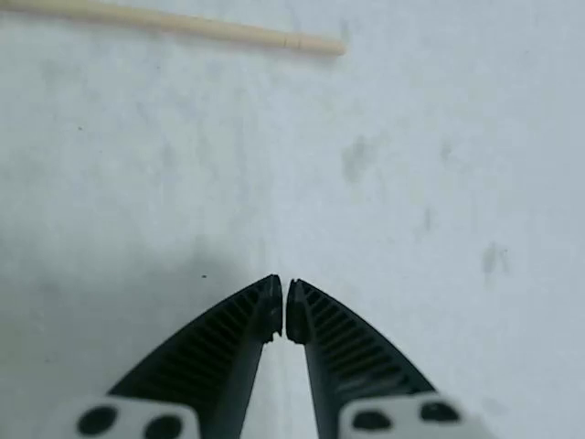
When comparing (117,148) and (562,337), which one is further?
(562,337)

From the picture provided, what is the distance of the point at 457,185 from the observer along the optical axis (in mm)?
211

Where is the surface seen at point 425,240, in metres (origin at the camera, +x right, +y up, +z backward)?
(0.060, -0.010, -0.200)

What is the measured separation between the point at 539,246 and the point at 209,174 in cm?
18.1

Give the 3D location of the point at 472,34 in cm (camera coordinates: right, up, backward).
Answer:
(9.2, 10.1, -22.6)

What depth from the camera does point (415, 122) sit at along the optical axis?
20.6 cm

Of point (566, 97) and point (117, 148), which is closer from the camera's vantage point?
point (117, 148)

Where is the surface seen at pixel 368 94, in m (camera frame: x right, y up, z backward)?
(0.032, 0.060, -0.198)

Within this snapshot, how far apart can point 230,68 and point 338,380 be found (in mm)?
135

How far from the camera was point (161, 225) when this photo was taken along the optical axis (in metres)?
0.155

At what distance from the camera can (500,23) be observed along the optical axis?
0.234 m

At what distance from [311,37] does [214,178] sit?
3.19 inches

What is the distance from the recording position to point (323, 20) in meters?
0.193

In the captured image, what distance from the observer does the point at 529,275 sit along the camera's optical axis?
0.726 ft

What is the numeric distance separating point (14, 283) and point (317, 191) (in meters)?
0.116

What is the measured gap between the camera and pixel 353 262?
0.602 feet

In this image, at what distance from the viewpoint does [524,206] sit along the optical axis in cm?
22.6

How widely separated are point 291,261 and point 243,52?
91 millimetres

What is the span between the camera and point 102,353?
0.143m

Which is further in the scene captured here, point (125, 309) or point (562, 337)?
point (562, 337)

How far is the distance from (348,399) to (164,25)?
0.154m
